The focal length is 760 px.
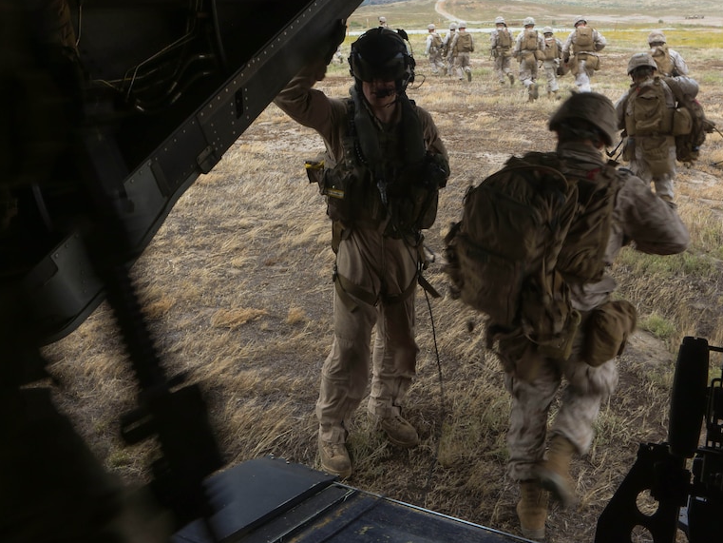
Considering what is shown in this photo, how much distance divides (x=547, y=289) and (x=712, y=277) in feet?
14.1

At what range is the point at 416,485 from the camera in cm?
385

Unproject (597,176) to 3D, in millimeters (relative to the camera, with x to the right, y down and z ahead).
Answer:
(911, -368, 2964)

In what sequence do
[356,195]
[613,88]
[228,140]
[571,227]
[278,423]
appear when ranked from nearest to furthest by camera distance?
[228,140]
[571,227]
[356,195]
[278,423]
[613,88]

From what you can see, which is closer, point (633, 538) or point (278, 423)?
point (633, 538)

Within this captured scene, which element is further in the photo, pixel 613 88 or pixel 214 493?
pixel 613 88

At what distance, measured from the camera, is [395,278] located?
3.77m

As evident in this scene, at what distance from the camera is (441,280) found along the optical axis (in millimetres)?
6649

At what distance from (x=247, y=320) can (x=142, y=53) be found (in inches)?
145

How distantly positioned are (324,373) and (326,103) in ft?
4.40

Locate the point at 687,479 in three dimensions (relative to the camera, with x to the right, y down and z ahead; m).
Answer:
(1.04, 0.66, 2.45)

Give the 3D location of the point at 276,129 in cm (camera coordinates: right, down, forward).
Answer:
(-158, -265, 1422)

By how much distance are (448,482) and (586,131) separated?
1.86 metres

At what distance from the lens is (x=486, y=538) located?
8.44 feet

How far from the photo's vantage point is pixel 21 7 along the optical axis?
1.10 metres

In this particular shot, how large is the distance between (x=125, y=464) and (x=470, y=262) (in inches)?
85.5

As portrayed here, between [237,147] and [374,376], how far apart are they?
9.17 meters

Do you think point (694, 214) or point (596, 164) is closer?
point (596, 164)

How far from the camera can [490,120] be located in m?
14.5

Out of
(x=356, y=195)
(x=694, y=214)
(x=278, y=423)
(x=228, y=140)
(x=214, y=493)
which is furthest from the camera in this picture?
(x=694, y=214)

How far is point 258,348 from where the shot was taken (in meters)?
5.43

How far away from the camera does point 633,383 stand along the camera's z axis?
483 cm

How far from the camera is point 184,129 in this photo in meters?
2.26
